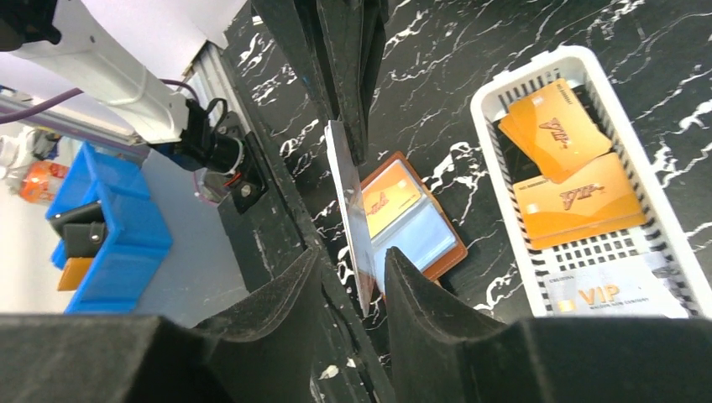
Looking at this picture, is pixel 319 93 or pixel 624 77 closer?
pixel 319 93

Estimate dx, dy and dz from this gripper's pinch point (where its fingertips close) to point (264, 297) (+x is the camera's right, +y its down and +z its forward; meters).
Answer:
(-0.021, 0.004, -0.059)

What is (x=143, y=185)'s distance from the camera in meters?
0.787

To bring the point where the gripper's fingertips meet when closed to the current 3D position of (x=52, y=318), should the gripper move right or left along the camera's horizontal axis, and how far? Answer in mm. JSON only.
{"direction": "left", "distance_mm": 27}

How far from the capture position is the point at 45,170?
0.828 m

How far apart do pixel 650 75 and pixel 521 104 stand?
10.2 cm

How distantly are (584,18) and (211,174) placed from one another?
584 mm

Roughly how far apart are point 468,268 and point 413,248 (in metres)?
0.057

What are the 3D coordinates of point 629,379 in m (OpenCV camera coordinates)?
(0.023, 0.015, 0.030)

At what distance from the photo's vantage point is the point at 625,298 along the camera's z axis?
27.9 cm

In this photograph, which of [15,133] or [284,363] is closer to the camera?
[284,363]

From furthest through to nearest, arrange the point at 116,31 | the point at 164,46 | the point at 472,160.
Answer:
the point at 164,46 > the point at 116,31 > the point at 472,160

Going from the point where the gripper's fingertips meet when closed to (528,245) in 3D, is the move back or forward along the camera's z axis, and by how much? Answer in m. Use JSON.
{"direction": "forward", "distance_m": 0.172}

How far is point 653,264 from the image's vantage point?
27.4cm

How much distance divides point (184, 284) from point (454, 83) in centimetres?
54.6

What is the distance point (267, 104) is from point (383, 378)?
0.454 metres

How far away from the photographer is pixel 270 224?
0.544 m

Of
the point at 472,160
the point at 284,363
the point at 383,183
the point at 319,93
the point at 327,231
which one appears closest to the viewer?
the point at 284,363

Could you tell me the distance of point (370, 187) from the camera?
17.21 inches

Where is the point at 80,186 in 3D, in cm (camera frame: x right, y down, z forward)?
(-59.6, -4.0, 77.6)

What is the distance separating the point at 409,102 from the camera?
0.446m

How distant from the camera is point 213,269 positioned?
23.48 inches

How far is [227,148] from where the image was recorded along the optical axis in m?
0.572

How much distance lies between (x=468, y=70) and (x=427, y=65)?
54 mm

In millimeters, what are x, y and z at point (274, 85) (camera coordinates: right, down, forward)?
(-137, -201, 608)

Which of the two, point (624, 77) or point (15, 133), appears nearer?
point (624, 77)

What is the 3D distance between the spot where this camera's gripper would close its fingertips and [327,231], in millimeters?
329
